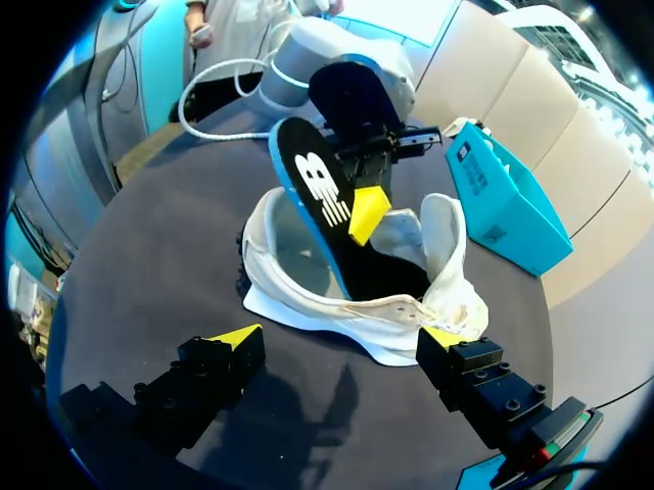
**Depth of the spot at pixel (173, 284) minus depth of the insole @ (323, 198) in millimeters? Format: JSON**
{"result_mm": 61}

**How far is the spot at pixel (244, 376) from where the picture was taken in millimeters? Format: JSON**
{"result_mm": 75}

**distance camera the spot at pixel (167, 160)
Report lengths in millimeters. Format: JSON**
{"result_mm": 271}

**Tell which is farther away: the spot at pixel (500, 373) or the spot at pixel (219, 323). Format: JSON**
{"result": "spot at pixel (219, 323)"}

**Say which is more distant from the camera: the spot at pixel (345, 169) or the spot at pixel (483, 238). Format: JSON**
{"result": "spot at pixel (483, 238)"}

